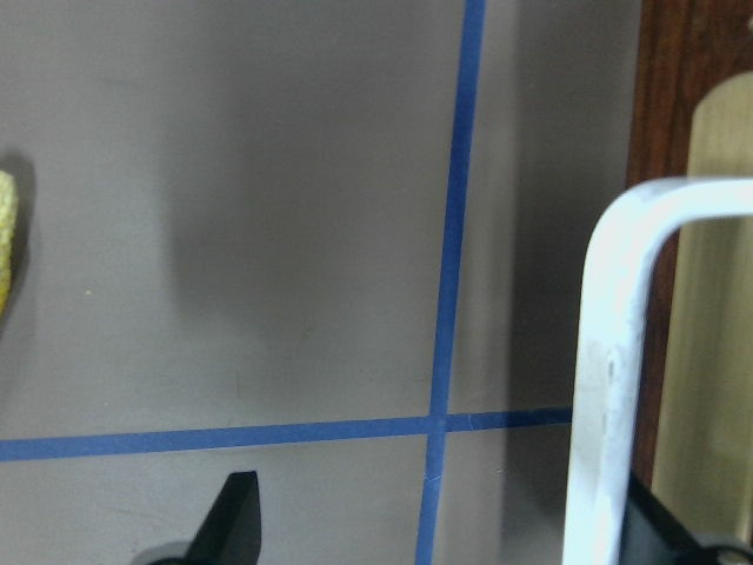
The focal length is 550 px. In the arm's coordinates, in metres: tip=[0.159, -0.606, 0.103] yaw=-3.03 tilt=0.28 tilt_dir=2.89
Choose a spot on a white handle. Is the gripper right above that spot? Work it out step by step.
White handle: pixel (612, 354)
Spot straight below the gripper: (345, 356)
Gap right in the picture: about 0.041 m
Gap up in the picture: about 0.044 m
Picture right, in the arm's axes = (cos(yaw), sin(yaw)) = (cos(-3.03), sin(-3.03)) = (-0.994, -0.111)
Picture up, in the arm's axes = (-sin(yaw), cos(yaw)) = (0.111, -0.994)
Move = gap right * picture right + gap up * picture up = 0.041 * (-0.994, -0.111) + 0.044 * (0.111, -0.994) = (-0.036, -0.048) m
New position = tip + move = (0.159, -0.606) + (-0.036, -0.048) = (0.123, -0.654) m
Length of the move = sqrt((-0.036)^2 + (-0.048)^2) = 0.060 m
Lined up (within 0.02 m)? 0.060 >= 0.02, so no
